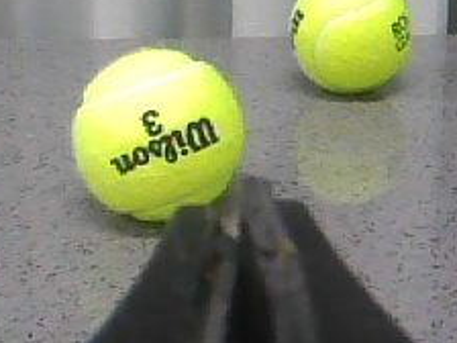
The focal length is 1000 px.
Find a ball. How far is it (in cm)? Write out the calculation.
Pixel: (158, 131)
Endpoints: (72, 134), (243, 134)
Size in pixels = 243 - 72 = 171 px
Physical size ≈ 6.7 cm
Distance = focal length * physical size / size in pixels = 1000 * 6.7 / 171 = 39.2 cm
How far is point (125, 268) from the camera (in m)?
0.365
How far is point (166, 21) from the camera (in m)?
0.696
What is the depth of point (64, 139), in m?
0.494
